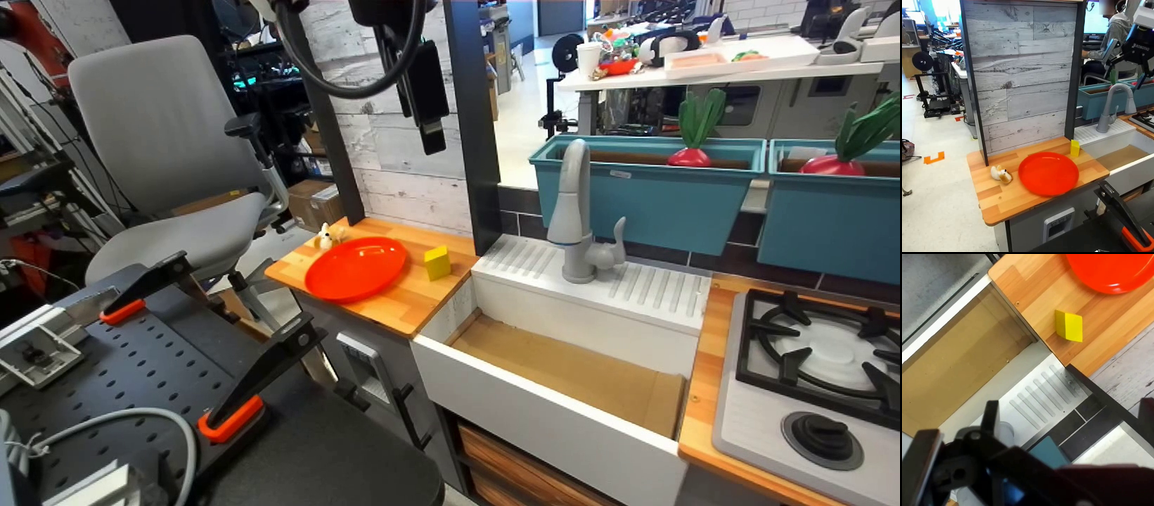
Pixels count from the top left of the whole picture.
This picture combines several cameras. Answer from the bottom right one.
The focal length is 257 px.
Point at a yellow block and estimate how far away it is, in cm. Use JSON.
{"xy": [1070, 326], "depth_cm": 39.2}
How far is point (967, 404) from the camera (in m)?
0.530
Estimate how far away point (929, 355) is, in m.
0.481
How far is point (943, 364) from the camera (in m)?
0.496
